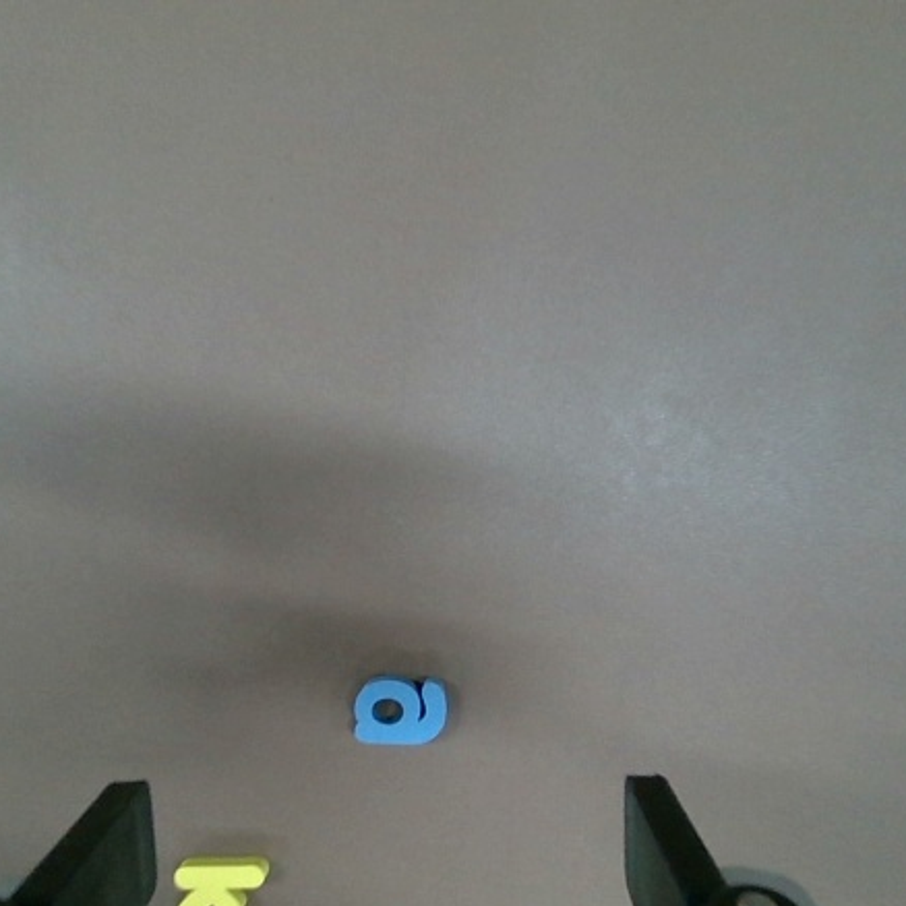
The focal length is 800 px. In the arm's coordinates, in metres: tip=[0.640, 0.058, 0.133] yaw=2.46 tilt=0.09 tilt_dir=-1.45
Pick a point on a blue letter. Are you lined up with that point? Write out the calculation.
Blue letter: pixel (396, 712)
Spot straight below the gripper: (432, 640)
Error right in the picture: about -0.013 m
Error up in the picture: about -0.026 m
Picture right, in the arm's axes = (cos(yaw), sin(yaw)) = (cos(2.46), sin(2.46)) = (-0.777, 0.630)
Picture up, in the arm's axes = (-sin(yaw), cos(yaw)) = (-0.630, -0.777)
Move = error right * picture right + error up * picture up = -0.013 * (-0.777, 0.630) + (-0.026) * (-0.630, -0.777) = (0.026, 0.012) m
Target = tip + move = (0.640, 0.058) + (0.026, 0.012) = (0.666, 0.070) m
Distance to move = sqrt(0.026^2 + 0.012^2) = 0.029 m
Lined up (within 0.02 m)? 0.029 >= 0.02, so no
